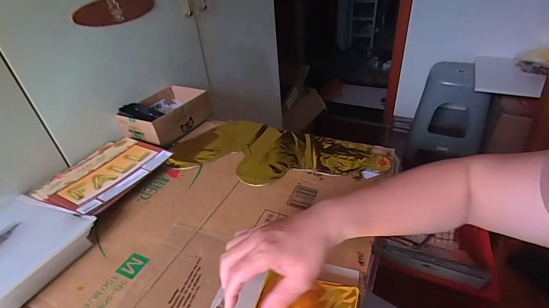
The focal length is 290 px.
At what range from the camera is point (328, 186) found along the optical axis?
1.709 feet

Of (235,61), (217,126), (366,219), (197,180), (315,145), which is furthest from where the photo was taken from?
(235,61)

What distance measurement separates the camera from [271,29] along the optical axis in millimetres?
1301

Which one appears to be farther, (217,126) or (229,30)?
(229,30)

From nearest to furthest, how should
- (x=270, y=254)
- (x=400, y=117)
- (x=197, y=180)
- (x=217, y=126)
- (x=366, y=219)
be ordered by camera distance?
(x=270, y=254)
(x=366, y=219)
(x=197, y=180)
(x=217, y=126)
(x=400, y=117)

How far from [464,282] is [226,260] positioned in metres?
0.564

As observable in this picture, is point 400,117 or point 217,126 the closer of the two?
point 217,126

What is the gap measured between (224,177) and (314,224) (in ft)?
0.922

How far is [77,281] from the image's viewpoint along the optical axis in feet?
1.300

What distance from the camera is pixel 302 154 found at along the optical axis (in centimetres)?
61.0

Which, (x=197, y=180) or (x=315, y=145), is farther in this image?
(x=315, y=145)

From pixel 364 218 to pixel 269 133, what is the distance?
0.381 meters

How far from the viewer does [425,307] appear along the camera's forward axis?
0.731m

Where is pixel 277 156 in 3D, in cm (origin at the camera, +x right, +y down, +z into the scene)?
(0.7, 0.6, 59.0)

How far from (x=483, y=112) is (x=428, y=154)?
0.386m

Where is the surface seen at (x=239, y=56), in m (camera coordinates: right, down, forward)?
(-0.181, -0.501, 1.498)

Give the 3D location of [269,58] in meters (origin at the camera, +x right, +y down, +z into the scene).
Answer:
(-0.028, -0.499, 1.523)

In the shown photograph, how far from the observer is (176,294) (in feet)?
1.201

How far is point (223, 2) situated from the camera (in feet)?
3.795

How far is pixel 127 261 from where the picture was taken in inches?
16.28

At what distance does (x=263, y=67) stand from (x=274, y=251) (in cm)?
141.7

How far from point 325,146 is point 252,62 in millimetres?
1056

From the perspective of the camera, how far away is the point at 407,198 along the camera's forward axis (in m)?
0.339
